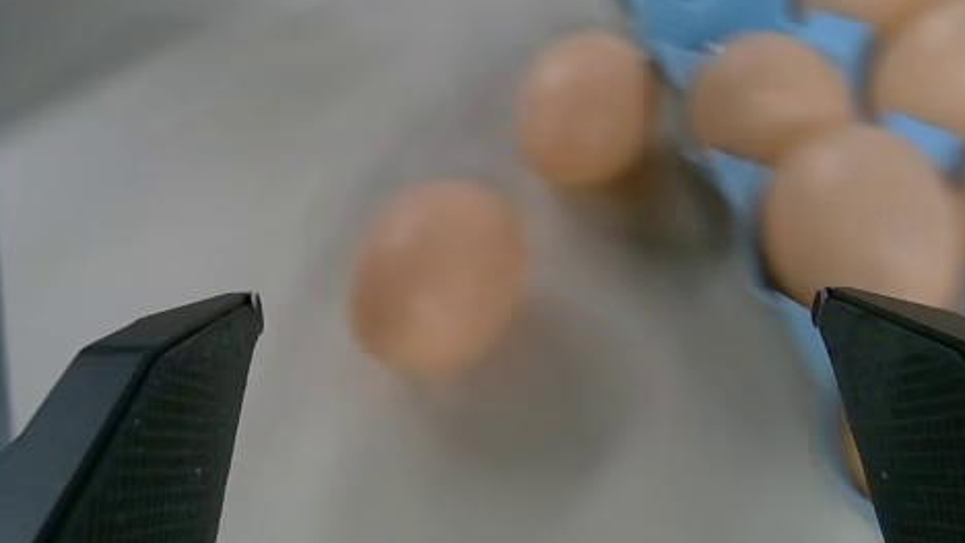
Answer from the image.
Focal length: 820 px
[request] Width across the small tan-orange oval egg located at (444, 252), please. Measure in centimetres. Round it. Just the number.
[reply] 4
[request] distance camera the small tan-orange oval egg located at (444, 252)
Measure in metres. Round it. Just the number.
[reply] 0.18
